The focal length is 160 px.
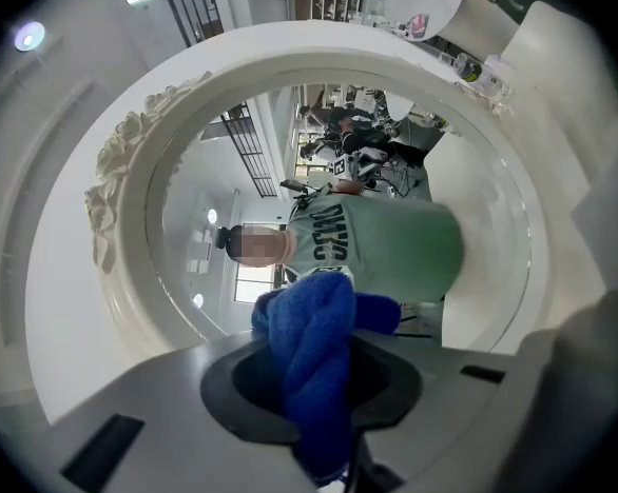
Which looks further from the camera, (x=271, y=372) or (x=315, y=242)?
(x=315, y=242)

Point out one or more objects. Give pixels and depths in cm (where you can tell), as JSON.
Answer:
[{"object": "glass", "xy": [390, 188]}, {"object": "blue cloth", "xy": [313, 303], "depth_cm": 8.4}]

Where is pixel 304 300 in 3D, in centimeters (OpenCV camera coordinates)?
(-0.3, 3.0, 8.5)

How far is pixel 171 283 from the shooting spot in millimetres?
115

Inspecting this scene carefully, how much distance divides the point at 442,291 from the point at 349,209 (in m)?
0.49

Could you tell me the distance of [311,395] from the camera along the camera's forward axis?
0.06 m

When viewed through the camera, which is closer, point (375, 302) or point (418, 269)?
point (375, 302)

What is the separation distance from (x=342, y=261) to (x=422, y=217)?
1.138 feet

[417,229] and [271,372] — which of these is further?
[417,229]

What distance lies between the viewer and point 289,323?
8.0 centimetres

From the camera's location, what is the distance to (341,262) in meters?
0.53

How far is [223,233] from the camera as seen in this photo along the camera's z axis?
1.932 feet

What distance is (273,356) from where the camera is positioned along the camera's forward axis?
0.07 m

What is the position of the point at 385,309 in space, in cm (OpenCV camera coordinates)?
(6.0, 4.9, 11.3)

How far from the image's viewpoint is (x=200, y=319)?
0.11 m

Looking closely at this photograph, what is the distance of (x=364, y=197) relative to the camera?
601 millimetres

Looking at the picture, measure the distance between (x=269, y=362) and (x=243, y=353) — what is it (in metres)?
0.02

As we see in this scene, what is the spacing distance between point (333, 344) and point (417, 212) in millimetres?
628
